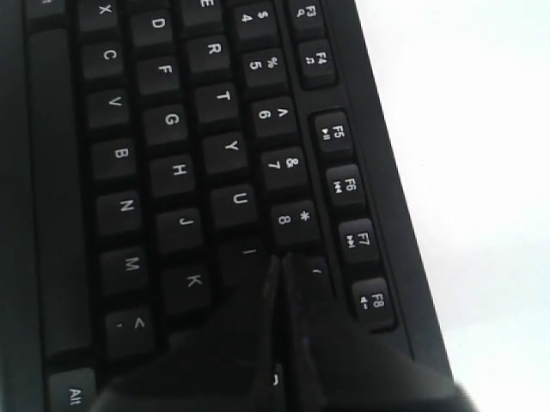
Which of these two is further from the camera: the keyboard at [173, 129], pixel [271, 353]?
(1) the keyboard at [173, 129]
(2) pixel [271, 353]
1
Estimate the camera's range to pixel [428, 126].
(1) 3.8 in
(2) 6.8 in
2
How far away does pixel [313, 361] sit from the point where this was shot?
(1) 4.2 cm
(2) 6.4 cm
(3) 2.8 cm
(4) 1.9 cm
2
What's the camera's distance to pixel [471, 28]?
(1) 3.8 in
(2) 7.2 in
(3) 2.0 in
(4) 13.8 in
2
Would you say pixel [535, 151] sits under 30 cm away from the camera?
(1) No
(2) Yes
2
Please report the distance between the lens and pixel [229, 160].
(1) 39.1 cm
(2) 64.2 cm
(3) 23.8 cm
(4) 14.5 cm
4
